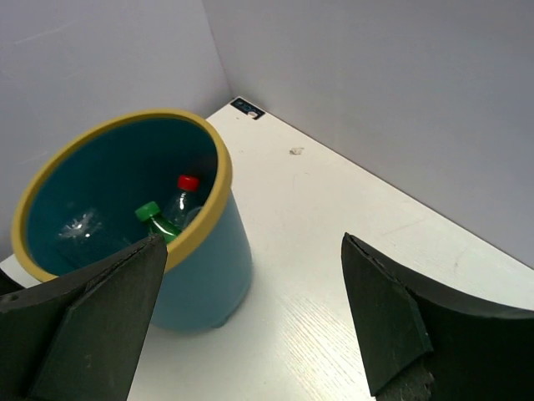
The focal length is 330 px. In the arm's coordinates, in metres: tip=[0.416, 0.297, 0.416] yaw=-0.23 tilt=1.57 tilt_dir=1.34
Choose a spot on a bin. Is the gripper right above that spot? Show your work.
Bin: at (125, 164)
Where the gripper would land: (308, 393)
Error right in the image ≈ -0.232 m
Error up in the image ≈ 0.262 m
Image right, in the arm's axes = (cos(yaw), sin(yaw)) = (cos(-0.23), sin(-0.23)) = (0.974, -0.228)
Image up, in the arm's axes = (-sin(yaw), cos(yaw)) = (0.228, 0.974)
Move = error right · image right + error up · image up = -0.232 · (0.974, -0.228) + 0.262 · (0.228, 0.974) = (-0.166, 0.308) m
Target = tip + move = (0.416, 0.297) + (-0.166, 0.308) = (0.250, 0.605) m
Length of the move = √((-0.166)² + 0.308²) = 0.350 m
Lined up (within 0.02 m)? 0.350 ≥ 0.02, so no
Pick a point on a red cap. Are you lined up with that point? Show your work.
Red cap: at (188, 183)
Where the gripper would land: (308, 393)
Error right in the image ≈ -0.151 m
Error up in the image ≈ 0.256 m
Image right, in the arm's axes = (cos(yaw), sin(yaw)) = (cos(-0.23), sin(-0.23)) = (0.974, -0.228)
Image up, in the arm's axes = (-sin(yaw), cos(yaw)) = (0.228, 0.974)
Move = error right · image right + error up · image up = -0.151 · (0.974, -0.228) + 0.256 · (0.228, 0.974) = (-0.089, 0.284) m
Target = tip + move = (0.416, 0.297) + (-0.089, 0.284) = (0.327, 0.581) m
Length of the move = √((-0.089)² + 0.284²) = 0.298 m
Lined up (within 0.02 m)? 0.298 ≥ 0.02, so no
